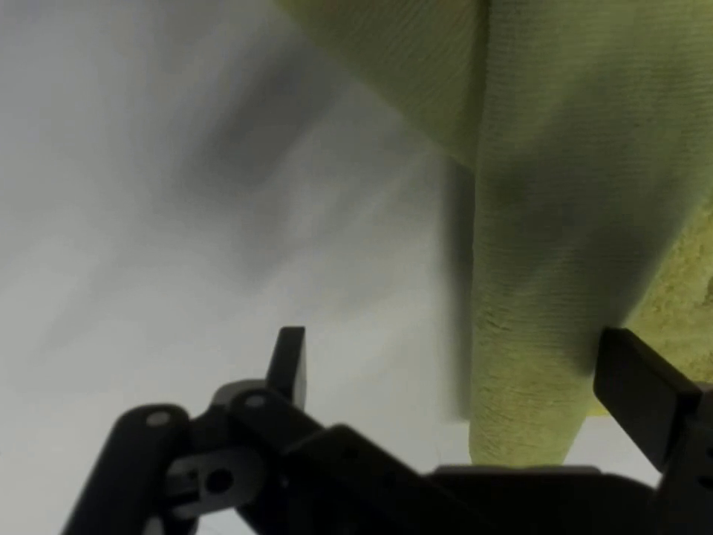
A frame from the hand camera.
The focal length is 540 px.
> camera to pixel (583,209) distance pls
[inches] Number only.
6.0
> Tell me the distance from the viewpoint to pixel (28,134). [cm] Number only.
16.1
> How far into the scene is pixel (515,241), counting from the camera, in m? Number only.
0.159
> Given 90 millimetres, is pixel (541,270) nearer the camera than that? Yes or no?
No.
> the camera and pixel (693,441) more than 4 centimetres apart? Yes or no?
Yes.
